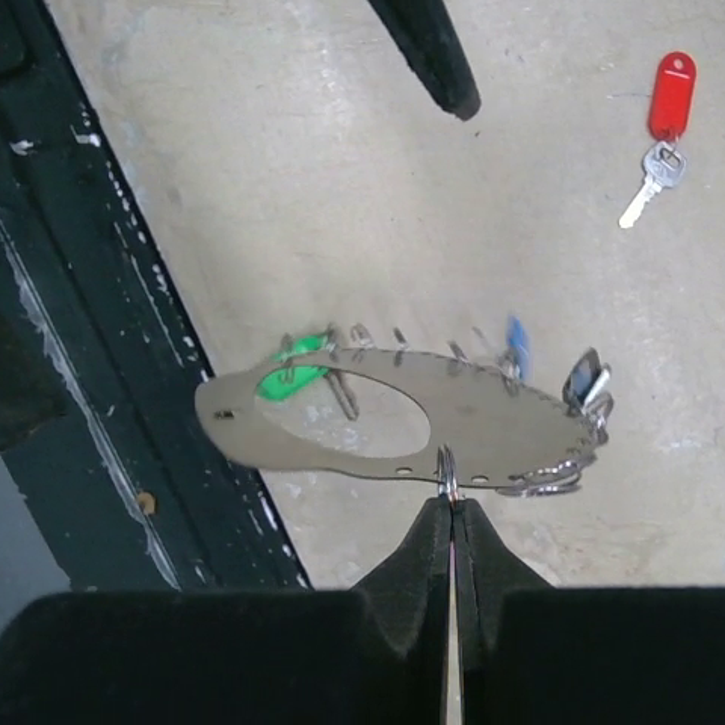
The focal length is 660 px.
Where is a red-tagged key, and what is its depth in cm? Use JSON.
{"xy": [674, 79], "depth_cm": 36.5}
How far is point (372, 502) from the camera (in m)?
0.376
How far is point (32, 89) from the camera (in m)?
0.321
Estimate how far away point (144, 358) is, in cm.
34.4
